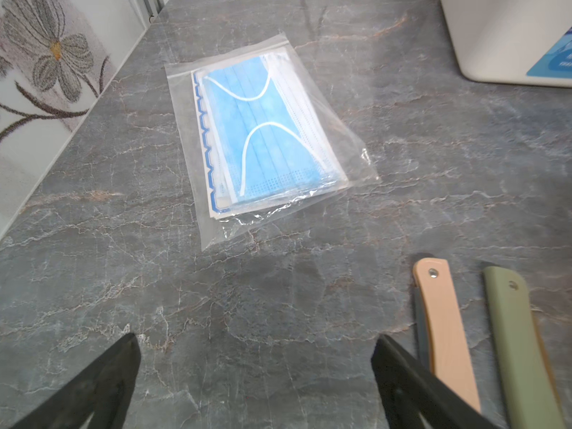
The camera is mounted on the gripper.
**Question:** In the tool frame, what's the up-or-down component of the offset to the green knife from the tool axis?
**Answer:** From the hand camera's perspective, the green knife is offset from the gripper centerline by 5.9 centimeters down.

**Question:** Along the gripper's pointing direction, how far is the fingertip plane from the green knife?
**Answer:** The forward distance from the fingertips along the approach axis to the green knife is 1.3 centimeters.

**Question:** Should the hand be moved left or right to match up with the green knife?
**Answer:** Relative to the end effector, the green knife falls on the right.

